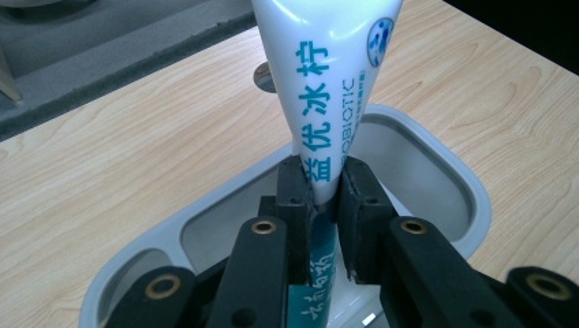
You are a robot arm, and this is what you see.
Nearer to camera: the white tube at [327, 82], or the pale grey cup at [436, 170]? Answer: white tube
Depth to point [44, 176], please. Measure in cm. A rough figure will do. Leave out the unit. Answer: 25
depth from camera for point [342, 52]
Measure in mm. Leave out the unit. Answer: 65
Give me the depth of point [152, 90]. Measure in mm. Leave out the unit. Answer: 304
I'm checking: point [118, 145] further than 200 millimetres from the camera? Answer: yes
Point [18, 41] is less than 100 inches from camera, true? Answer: yes
